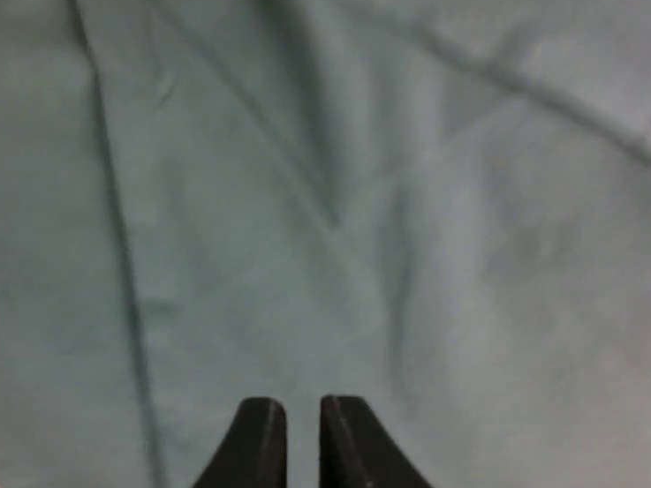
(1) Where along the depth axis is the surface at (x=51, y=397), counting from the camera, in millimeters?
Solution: Roughly 274 millimeters.
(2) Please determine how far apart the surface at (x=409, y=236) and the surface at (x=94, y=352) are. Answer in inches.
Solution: I'd say 5 inches.
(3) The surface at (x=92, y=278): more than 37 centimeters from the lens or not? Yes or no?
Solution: No
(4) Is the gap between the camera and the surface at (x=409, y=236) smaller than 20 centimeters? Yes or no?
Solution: No
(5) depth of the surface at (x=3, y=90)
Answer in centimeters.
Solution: Maybe 31 centimeters.
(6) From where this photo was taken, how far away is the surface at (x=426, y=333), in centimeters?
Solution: It's about 28 centimeters away.
